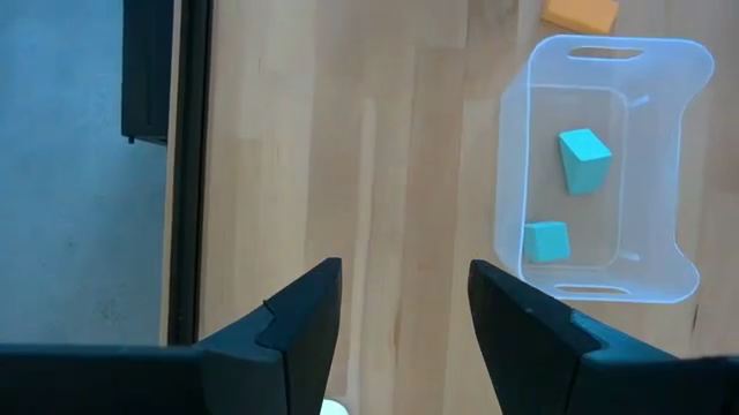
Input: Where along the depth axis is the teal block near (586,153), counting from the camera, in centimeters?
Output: 32.8 cm or so.
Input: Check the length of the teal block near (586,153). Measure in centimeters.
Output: 5.8 cm.
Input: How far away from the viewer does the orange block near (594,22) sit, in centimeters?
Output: It's about 34.2 cm away.
